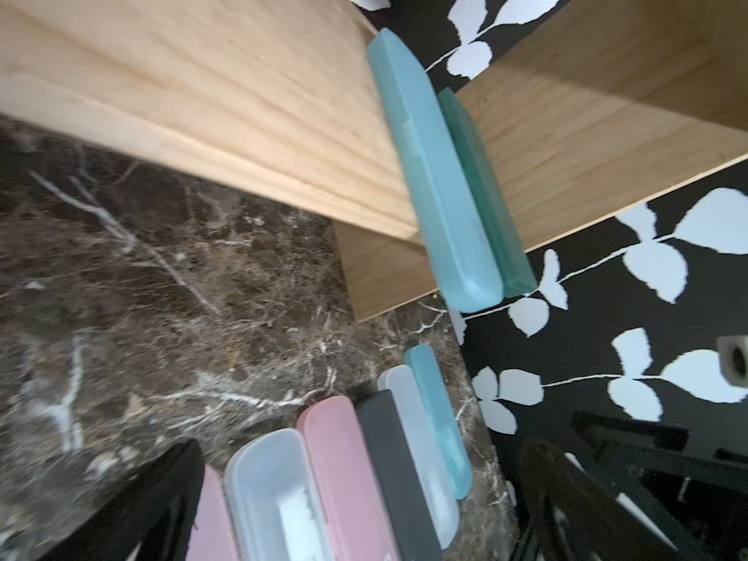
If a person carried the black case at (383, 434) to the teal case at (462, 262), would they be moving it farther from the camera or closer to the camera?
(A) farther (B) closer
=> (B)
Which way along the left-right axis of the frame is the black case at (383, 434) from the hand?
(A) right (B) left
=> (A)
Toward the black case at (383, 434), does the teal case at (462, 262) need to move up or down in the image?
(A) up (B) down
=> (B)
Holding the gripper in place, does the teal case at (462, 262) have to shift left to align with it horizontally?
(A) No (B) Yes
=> (B)
